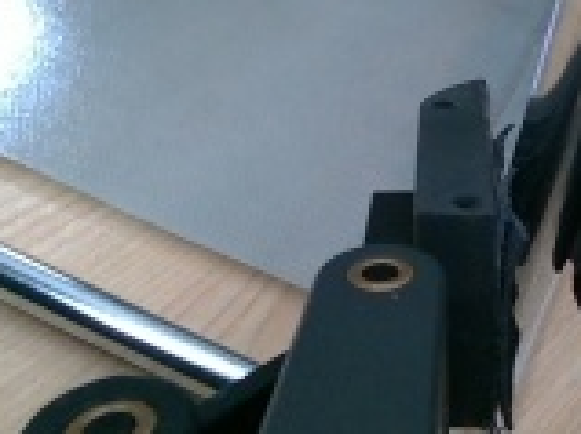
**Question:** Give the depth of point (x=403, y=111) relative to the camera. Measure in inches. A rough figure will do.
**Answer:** Around 8 in

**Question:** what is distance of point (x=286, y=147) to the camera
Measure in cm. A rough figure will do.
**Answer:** Around 20 cm

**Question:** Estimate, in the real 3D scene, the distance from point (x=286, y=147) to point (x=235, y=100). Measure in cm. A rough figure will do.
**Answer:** Around 2 cm

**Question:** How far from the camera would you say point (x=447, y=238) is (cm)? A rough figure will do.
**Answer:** Around 8 cm

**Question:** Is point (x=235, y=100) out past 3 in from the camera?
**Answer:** Yes

